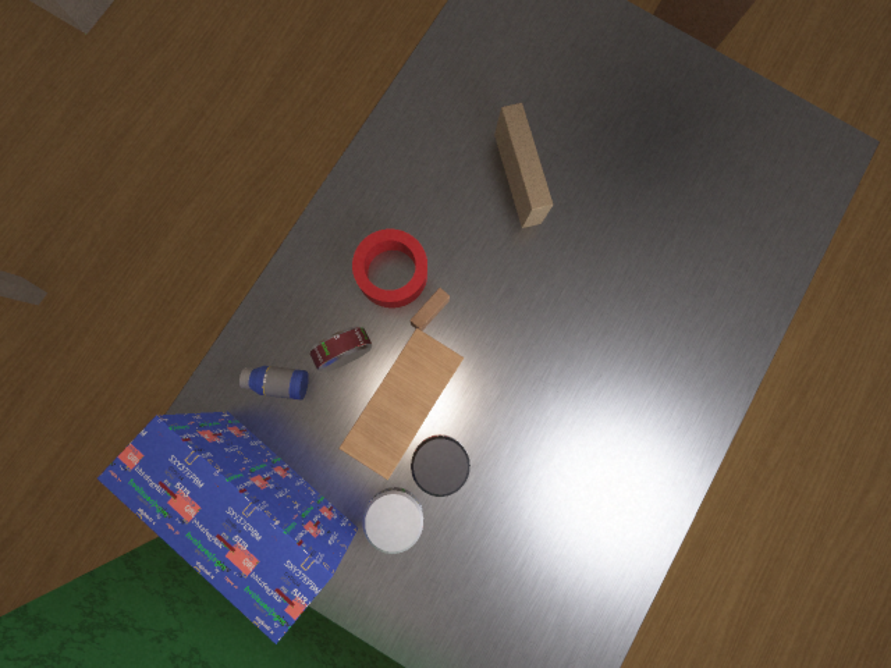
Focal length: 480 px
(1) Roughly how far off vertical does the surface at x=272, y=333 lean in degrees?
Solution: 90
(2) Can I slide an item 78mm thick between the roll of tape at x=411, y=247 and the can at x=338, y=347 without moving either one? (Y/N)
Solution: N.
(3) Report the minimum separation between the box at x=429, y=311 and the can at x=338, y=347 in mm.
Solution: 64
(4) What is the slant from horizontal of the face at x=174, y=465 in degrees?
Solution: 0
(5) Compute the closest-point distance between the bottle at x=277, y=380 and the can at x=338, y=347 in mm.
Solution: 21
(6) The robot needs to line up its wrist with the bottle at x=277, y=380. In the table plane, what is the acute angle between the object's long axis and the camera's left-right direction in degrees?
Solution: 7
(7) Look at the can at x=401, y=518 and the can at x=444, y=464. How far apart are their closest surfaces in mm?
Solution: 16
